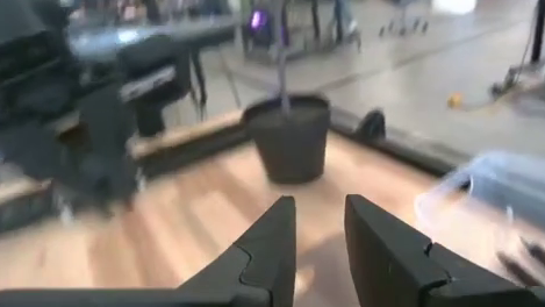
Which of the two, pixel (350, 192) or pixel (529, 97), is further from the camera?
pixel (529, 97)
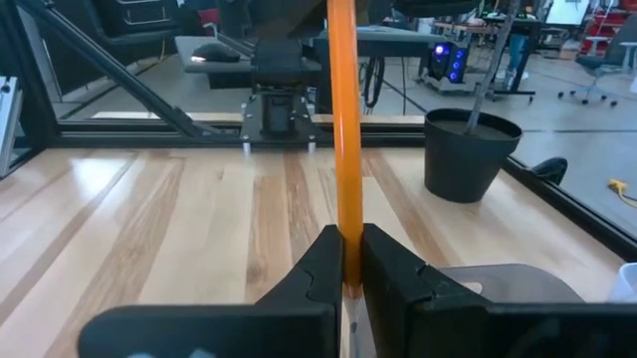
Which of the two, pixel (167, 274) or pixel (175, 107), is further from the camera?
pixel (175, 107)
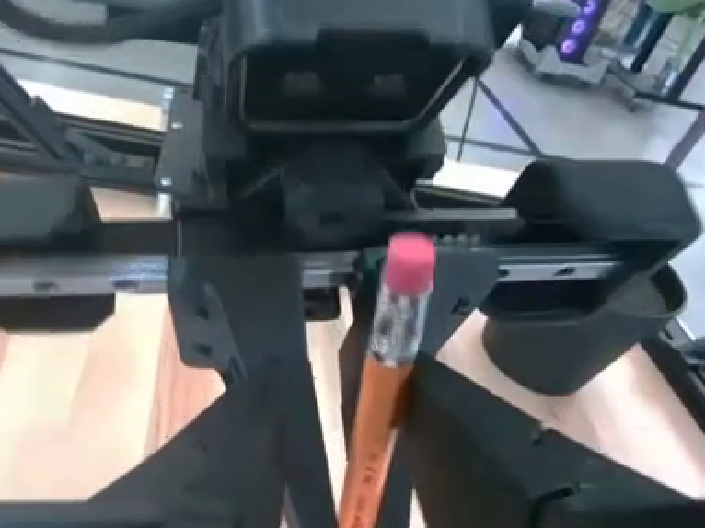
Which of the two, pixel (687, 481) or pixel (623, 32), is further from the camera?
pixel (623, 32)
